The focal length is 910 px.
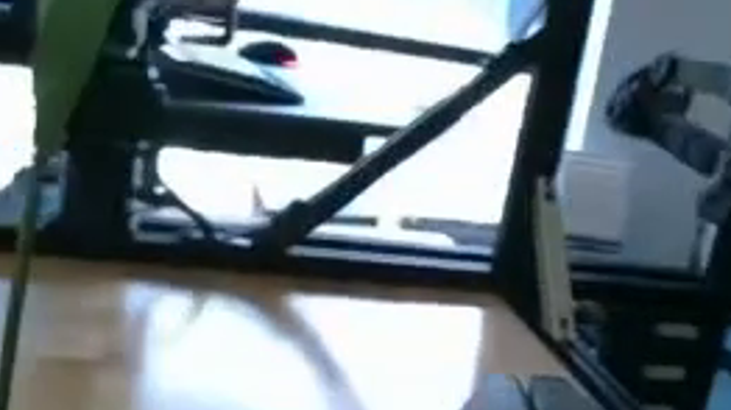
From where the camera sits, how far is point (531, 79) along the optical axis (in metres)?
0.769

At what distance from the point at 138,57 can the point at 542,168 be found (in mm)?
345

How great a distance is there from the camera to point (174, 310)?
0.654m

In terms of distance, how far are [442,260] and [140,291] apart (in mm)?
269

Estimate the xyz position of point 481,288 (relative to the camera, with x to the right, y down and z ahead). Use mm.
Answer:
(107, 76, 814)

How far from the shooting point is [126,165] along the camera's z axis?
731 mm

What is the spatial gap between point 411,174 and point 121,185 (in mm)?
257

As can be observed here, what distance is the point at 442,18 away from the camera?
3.452 meters

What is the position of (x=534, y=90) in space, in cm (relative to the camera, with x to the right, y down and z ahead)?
(14.6, -9.7, 76.8)

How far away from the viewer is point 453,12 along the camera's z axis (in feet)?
11.307

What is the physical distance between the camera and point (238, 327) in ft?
2.097

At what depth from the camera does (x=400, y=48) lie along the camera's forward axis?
3.480m

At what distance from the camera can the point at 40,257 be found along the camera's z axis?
0.713 meters

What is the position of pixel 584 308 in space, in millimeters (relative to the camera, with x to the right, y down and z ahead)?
(206, 97, 828)

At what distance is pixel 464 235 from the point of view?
849 mm

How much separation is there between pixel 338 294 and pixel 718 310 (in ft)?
1.262
